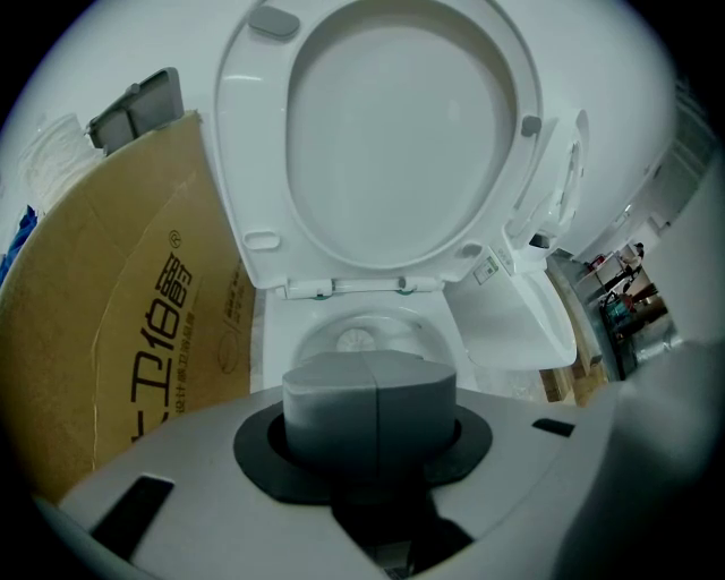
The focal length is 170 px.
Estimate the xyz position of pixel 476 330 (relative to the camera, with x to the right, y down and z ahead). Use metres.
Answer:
(0.479, 0.158, 0.634)

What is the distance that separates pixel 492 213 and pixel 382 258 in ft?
0.568

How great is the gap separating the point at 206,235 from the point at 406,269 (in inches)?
17.97

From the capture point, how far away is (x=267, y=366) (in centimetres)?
21.5

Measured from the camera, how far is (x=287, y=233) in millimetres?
173

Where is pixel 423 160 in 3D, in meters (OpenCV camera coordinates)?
(0.064, -0.140, 0.149)

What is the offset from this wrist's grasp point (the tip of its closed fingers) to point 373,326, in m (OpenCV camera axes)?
(0.015, 0.021, 0.257)

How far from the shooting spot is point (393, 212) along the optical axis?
0.193 m

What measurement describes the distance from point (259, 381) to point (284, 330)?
42.4 centimetres

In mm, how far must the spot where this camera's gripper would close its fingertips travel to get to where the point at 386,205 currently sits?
173

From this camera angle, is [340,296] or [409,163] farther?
[340,296]

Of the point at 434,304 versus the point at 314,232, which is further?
the point at 434,304

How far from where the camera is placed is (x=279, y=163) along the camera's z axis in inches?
4.55

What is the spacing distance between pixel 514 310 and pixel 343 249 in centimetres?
59.0

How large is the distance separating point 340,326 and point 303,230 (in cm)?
21.4

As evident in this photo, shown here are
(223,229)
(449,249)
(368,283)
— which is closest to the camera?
(449,249)

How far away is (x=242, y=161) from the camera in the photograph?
0.344 feet

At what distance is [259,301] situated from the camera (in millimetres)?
657

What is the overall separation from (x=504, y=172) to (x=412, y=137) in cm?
12.6

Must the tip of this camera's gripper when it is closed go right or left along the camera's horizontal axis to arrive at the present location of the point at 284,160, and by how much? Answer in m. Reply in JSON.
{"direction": "left", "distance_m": 0.072}

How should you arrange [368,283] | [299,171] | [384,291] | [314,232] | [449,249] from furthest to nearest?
[384,291] → [368,283] → [449,249] → [314,232] → [299,171]

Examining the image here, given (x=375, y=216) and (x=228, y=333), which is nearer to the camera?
(x=375, y=216)

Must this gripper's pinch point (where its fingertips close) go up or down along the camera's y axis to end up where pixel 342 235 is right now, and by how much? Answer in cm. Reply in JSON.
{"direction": "up", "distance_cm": 12.4}

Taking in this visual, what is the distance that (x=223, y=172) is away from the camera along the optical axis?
106 millimetres

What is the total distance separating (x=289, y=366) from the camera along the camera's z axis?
0.223 meters

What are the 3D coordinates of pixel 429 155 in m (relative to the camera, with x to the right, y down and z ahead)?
(0.071, -0.145, 0.145)

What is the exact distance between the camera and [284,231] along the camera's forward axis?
17.0 cm
